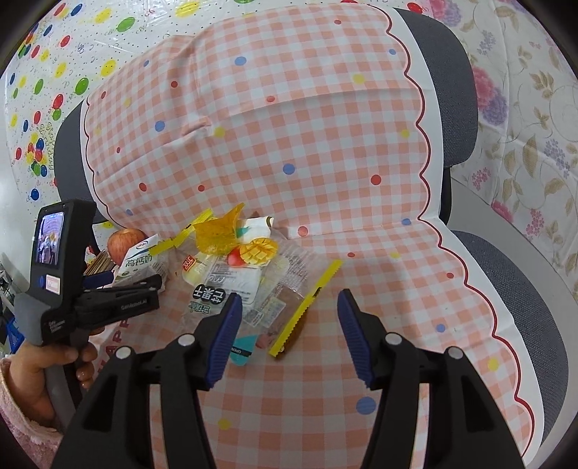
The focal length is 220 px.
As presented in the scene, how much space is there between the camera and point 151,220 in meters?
0.324

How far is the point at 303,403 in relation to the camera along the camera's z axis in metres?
0.134

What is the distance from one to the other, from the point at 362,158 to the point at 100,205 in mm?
455

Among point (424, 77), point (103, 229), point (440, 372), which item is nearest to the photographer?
point (440, 372)

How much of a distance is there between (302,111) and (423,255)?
0.749 ft

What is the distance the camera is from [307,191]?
29.2 centimetres

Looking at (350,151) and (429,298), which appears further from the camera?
(350,151)

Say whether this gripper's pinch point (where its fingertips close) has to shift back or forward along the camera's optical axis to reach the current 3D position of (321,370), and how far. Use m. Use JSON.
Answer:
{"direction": "forward", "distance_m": 0.027}

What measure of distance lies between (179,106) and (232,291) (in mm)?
242

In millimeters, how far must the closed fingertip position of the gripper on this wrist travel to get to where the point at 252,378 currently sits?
81

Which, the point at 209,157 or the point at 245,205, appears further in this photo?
the point at 245,205

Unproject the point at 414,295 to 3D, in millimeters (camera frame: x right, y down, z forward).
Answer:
(129, 53, 197)

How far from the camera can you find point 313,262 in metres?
0.224

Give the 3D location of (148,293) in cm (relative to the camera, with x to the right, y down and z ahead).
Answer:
(-12.4, 4.5, 16.7)

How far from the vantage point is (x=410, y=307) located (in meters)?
0.187

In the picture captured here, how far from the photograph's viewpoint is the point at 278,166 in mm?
271

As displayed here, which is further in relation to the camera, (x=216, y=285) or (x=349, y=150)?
(x=349, y=150)

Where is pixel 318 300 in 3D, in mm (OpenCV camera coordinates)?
(30, 57, 216)

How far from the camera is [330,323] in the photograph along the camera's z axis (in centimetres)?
19.2

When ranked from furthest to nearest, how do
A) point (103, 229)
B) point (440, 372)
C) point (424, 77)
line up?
1. point (103, 229)
2. point (424, 77)
3. point (440, 372)

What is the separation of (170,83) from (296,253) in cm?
27.5

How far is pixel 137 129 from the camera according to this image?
0.755ft

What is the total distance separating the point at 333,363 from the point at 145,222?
0.362 meters

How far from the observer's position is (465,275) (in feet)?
0.635

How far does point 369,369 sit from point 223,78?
310mm

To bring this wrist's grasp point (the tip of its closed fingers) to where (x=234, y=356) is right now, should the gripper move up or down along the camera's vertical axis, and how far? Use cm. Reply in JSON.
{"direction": "down", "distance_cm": 5.5}

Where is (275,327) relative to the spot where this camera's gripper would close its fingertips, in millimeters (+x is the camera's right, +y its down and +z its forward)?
(-12, 35, 51)
